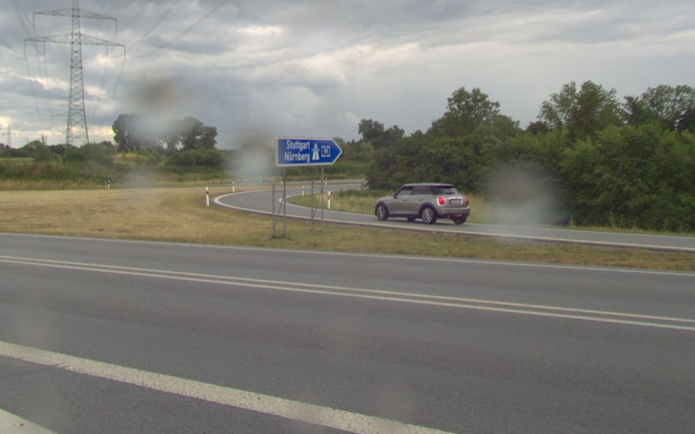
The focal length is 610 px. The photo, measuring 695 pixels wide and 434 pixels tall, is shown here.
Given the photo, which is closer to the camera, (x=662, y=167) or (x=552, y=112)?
(x=662, y=167)

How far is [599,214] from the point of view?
122 feet

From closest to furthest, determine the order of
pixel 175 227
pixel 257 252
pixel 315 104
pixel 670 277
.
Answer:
pixel 670 277, pixel 257 252, pixel 315 104, pixel 175 227

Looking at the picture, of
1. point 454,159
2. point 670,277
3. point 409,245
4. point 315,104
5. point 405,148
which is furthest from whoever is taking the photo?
point 405,148

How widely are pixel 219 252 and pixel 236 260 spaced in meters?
1.58

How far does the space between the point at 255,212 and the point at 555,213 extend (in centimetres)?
2080

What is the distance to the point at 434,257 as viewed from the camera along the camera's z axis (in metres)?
12.5

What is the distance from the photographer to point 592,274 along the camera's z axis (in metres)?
9.53

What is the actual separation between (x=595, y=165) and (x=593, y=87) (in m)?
42.4

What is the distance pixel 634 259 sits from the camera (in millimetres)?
11673

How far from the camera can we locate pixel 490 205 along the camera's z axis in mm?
21102

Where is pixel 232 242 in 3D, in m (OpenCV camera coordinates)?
(-2.92, 0.63, 15.35)

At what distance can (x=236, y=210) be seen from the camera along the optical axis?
2904cm

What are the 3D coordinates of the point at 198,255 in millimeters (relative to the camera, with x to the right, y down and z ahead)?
(-2964, 746, 12046)

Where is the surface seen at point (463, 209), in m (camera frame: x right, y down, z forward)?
(3.79, -0.25, 20.45)

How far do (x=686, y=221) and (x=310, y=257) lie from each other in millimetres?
28575

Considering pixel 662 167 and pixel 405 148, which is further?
pixel 405 148

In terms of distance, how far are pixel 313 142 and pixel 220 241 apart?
372cm

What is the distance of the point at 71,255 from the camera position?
39.2 feet

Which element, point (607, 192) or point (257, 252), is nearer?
point (257, 252)

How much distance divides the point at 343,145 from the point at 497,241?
4.97m

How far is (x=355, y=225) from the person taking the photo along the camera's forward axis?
20.3m

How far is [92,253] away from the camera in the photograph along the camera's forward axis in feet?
40.6
